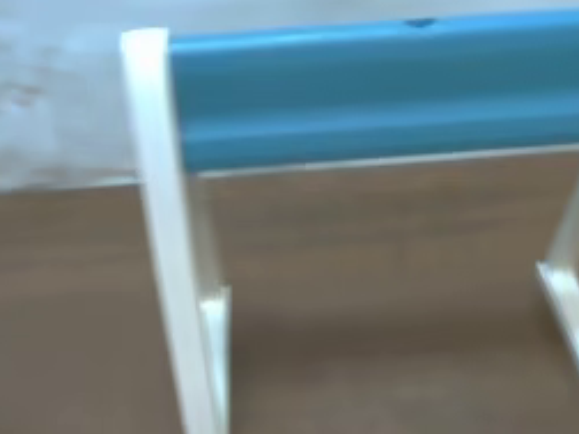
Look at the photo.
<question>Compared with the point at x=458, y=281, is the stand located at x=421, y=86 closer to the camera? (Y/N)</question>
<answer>Y</answer>
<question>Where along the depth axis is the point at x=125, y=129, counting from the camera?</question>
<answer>About 0.718 m</answer>
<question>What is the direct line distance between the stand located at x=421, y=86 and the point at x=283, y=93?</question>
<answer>About 0.072 m</answer>
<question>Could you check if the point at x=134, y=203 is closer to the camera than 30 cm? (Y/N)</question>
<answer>N</answer>
